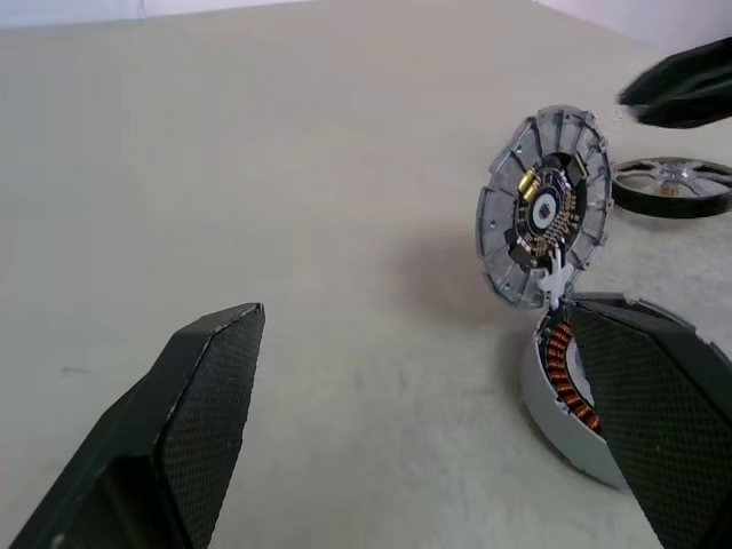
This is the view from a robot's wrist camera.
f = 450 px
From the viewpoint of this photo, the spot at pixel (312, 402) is 7 inches away.
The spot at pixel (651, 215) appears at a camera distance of 11 inches.
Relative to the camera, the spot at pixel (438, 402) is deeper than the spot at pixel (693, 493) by 5 inches.
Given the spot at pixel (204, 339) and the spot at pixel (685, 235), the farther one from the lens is the spot at pixel (685, 235).
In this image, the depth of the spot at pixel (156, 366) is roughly 3 inches.
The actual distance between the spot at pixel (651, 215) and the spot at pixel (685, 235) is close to 1 inch.
